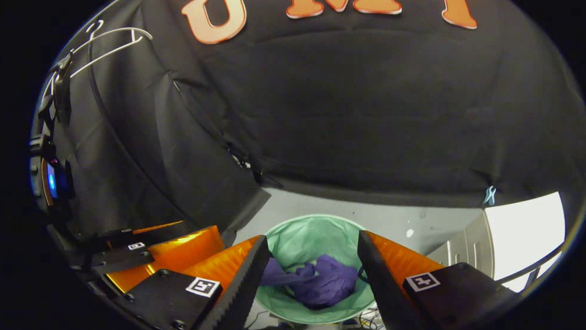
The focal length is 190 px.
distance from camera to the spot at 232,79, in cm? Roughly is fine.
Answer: 70
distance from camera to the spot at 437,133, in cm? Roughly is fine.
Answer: 57
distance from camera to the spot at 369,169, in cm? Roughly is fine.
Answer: 84
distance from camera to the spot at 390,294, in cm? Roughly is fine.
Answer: 7
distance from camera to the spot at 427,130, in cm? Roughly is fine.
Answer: 58
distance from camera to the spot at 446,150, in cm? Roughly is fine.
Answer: 61
